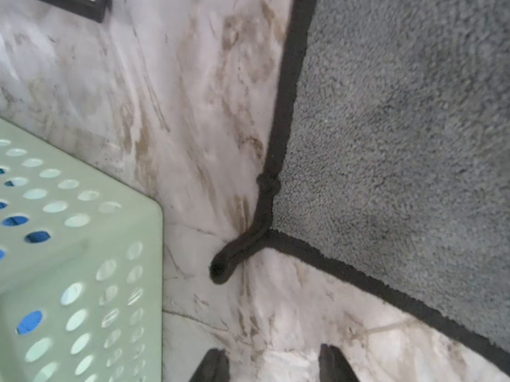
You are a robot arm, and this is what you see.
In the gripper frame, what's the up/down move from the current aim to the basket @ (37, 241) (centimeters)? A rough figure will do. Digits only. Use signs: + is up. Answer: 2
what depth is the basket at
I need it in centimeters. A rough figure will do. Digits only. Answer: 11
Figure out whether the basket lies left or right of the hand. Answer: left
